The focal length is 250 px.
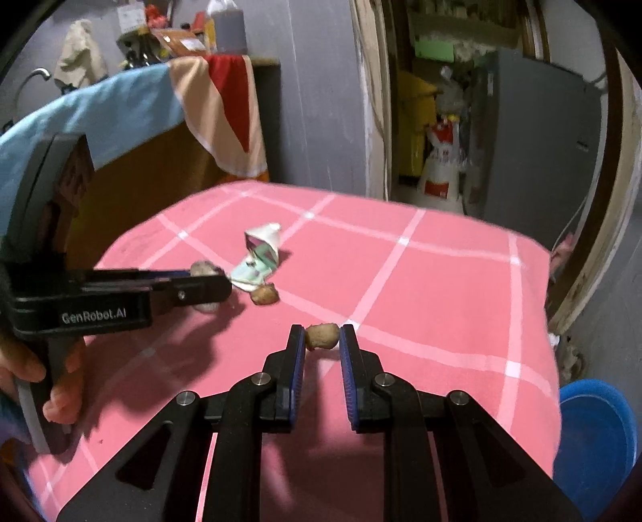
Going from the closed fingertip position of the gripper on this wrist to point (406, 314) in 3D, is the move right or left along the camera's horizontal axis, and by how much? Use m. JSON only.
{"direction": "right", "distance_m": 0.057}

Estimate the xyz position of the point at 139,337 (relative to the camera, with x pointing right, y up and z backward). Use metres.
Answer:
(-0.140, -0.054, -0.150)

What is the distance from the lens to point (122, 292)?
0.268 feet

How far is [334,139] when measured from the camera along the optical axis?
0.55 meters

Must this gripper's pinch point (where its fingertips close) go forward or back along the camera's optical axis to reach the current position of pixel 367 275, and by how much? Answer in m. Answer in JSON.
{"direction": "forward", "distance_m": 0.061}

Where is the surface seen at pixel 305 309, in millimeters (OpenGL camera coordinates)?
(-9, -29, -171)

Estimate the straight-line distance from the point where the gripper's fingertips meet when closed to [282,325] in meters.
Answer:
0.04

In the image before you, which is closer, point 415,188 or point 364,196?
point 364,196

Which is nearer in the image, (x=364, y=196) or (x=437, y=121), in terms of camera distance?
(x=364, y=196)

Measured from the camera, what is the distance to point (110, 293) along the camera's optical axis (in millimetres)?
75

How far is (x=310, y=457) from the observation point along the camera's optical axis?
0.09m

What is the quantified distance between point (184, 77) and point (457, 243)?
1.510 feet

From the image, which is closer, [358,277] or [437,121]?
[358,277]

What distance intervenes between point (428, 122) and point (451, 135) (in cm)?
14.7

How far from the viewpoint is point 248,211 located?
10.96 inches

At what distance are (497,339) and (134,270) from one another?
25.6cm

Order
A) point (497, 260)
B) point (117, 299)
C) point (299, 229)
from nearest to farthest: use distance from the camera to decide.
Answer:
point (117, 299), point (497, 260), point (299, 229)

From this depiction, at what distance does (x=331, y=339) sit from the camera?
0.12m

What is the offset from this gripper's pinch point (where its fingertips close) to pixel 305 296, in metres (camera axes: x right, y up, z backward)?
(-0.010, 0.016, -0.051)

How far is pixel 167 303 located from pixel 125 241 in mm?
208

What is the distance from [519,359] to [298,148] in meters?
0.65

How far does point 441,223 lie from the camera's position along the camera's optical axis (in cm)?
23.2

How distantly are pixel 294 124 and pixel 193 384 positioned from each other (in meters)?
0.62

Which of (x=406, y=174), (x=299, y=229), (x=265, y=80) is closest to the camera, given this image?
(x=299, y=229)

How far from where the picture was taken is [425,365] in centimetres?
12.1

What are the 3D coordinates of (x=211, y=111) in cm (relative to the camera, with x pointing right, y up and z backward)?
(-19.2, 28.1, -34.9)

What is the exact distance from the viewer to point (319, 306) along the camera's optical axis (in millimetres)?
172
